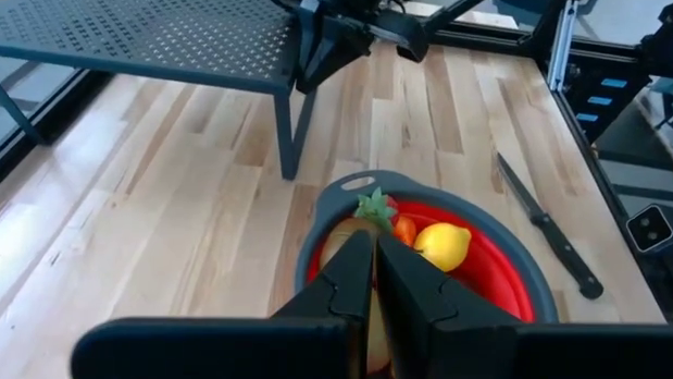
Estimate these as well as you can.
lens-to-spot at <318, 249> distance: 11.3 inches.
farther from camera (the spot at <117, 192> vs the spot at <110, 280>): The spot at <117, 192>.
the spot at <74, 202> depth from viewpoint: 15.2 inches.
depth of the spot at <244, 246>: 14.5 inches.
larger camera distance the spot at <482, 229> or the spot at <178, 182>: The spot at <178, 182>.
